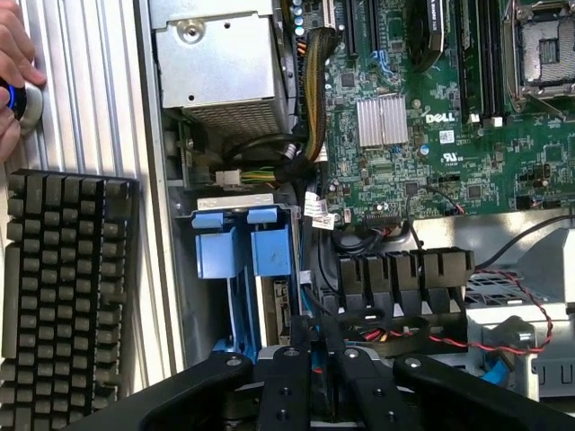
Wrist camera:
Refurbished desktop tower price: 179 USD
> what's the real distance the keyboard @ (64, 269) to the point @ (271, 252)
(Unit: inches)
10
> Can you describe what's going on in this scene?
An opened desktop computer is seen from above, with its circuit board, cables, metal power supply box and blue plastic brackets exposed. Beside it on a ridged, light-coloured surface lies a keyboard, and a person's hand is holding something at the left edge. A black gripper reaches in from the bottom of the view.
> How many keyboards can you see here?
Just one.
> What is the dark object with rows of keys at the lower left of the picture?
It's a black computer keyboard.
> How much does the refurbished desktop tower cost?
179 USD
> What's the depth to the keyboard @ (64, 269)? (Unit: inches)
14
